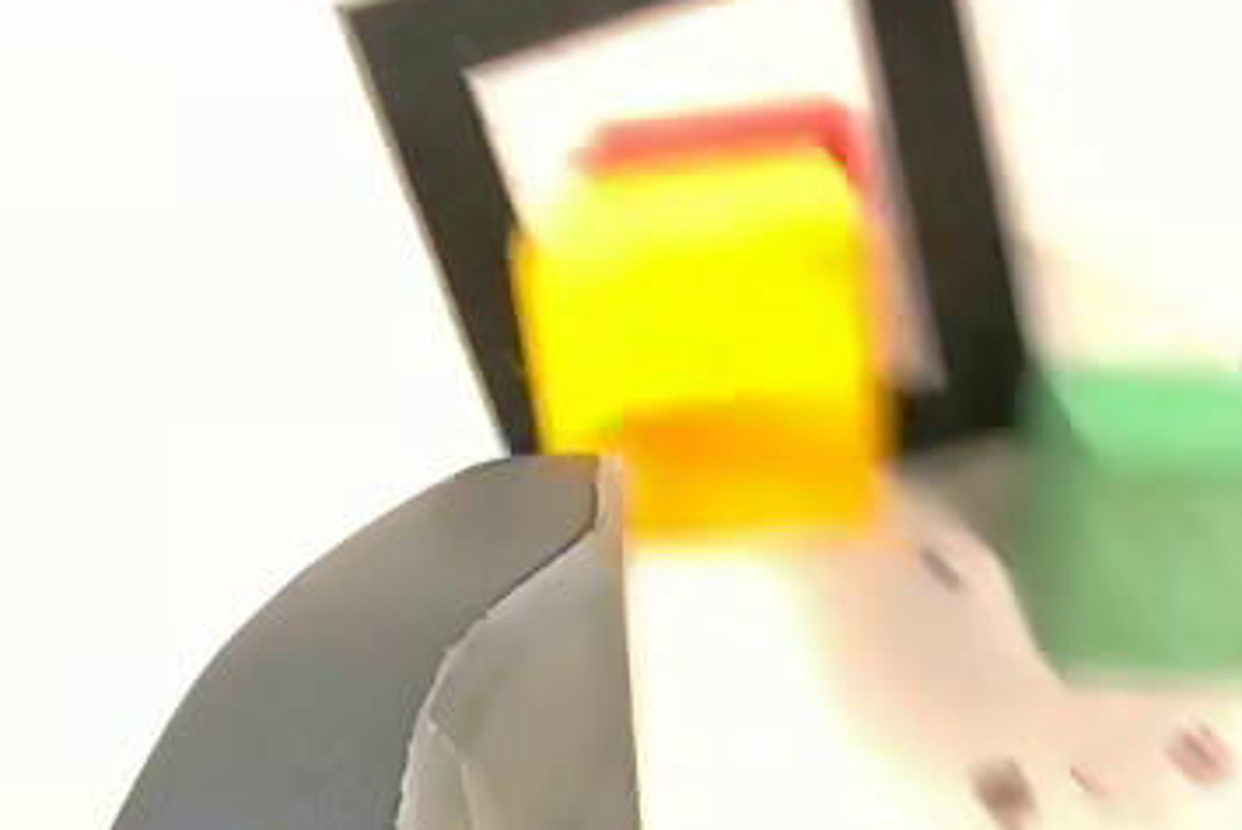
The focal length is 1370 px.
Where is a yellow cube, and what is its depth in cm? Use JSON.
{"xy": [687, 295], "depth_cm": 15.7}
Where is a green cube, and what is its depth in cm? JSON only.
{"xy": [1177, 481], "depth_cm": 21.2}
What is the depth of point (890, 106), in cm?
22.3
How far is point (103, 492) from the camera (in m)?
0.27
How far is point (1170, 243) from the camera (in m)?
0.23
